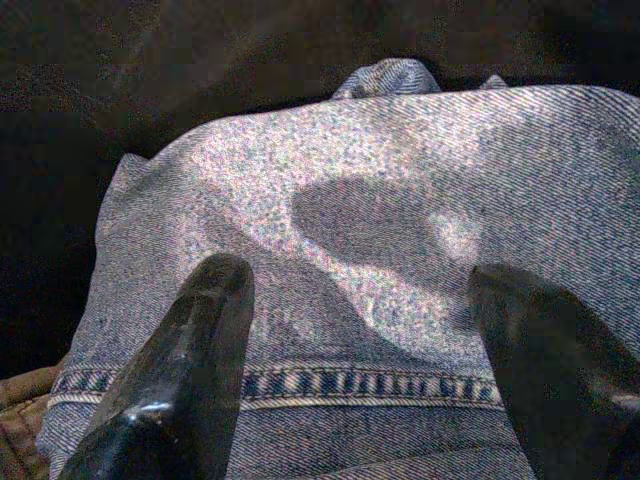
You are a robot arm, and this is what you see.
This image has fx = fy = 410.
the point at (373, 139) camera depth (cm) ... 12
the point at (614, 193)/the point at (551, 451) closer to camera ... point at (551, 451)
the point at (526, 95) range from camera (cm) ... 11
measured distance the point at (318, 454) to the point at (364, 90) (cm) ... 11
